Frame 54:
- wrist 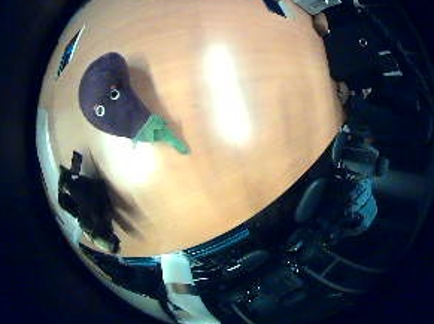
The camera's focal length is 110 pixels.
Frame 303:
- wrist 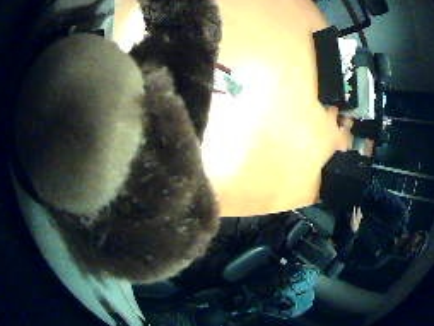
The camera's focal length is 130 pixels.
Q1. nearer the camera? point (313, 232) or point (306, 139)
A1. Closer: point (306, 139)

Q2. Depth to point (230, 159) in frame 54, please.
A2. About 22.6 centimeters.

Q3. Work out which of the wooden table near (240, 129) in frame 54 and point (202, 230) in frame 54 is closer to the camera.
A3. The wooden table near (240, 129) in frame 54 is closer to the camera.

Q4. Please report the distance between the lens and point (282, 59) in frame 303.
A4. Maybe 30.1 centimeters.

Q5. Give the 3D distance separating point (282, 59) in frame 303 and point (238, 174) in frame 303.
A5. I get 42.4 centimeters.

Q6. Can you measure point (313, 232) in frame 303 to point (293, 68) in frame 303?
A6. About 231.2 centimeters.

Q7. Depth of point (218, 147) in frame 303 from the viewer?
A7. Approximately 32.5 centimeters.

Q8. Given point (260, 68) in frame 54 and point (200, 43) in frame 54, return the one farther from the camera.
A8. Point (260, 68) in frame 54 is deeper.

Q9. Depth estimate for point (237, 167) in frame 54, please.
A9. Estimated at 23.6 centimeters.

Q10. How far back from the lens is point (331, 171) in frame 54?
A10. The depth is 101.8 centimeters.

